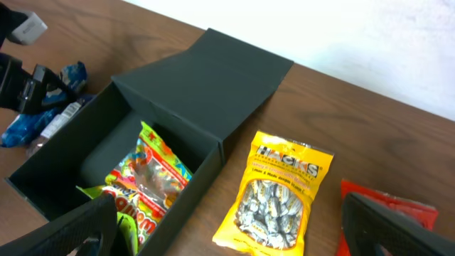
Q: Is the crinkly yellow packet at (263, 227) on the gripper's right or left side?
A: right
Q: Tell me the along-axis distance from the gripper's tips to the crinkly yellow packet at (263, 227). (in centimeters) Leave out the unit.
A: 13.5
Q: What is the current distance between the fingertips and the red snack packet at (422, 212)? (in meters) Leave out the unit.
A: 0.308
